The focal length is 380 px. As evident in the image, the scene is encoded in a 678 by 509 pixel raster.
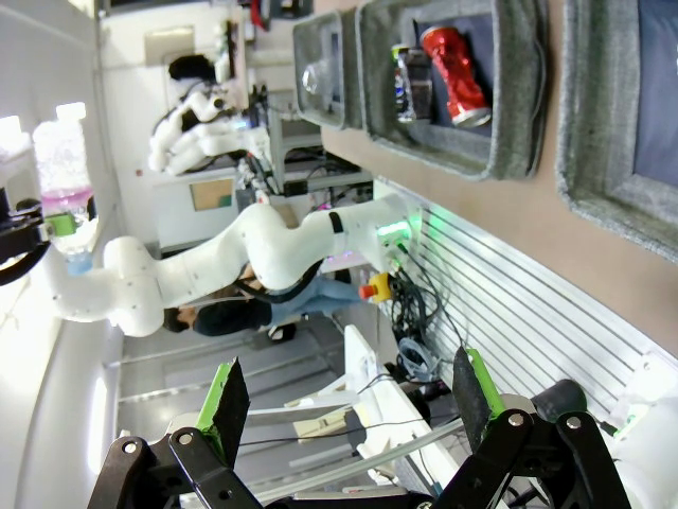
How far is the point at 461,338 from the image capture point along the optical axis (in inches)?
32.56

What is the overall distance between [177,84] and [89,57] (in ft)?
4.695

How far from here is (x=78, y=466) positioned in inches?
80.83

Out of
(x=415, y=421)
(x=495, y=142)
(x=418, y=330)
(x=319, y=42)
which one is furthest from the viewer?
(x=418, y=330)

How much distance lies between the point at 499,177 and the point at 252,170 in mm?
2368

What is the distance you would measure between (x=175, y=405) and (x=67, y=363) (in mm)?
1218

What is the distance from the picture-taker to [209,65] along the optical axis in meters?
4.864

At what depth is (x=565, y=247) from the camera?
36.5 centimetres

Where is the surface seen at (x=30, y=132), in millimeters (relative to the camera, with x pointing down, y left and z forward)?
(-1082, 2539, 2334)

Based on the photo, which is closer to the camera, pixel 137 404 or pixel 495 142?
pixel 495 142

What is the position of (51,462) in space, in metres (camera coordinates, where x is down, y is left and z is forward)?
(1.258, 1.809, 1.718)

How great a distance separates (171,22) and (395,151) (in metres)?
5.764

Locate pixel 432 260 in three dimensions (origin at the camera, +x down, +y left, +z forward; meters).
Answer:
(-0.007, -0.219, 0.881)

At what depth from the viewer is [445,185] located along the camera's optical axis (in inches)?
21.66

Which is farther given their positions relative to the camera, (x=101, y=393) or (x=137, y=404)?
(x=137, y=404)

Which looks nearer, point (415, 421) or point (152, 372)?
point (415, 421)

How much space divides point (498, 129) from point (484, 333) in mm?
519

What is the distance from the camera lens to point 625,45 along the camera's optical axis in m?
0.223

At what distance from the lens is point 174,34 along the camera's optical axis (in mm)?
4600

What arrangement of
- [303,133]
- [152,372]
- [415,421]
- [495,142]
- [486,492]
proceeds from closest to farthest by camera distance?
[486,492], [495,142], [415,421], [303,133], [152,372]

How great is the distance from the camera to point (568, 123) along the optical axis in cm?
25.3

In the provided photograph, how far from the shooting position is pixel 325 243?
0.879 metres

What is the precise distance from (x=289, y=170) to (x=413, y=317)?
1764 millimetres
